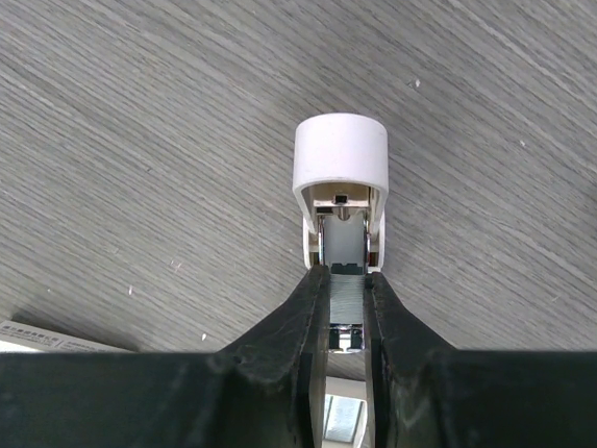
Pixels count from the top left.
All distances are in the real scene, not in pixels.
Prompt: distance between the spot at <206, 67> and the spot at <184, 156>? A rough figure will do.
Response: 3 centimeters

Prompt: Which is the more faraway one, the spot at <423, 71> or the spot at <379, 355>?
Response: The spot at <423, 71>

Prompt: Depth estimate for the spot at <206, 67>, please. A rough figure will do.
Response: 16 centimeters

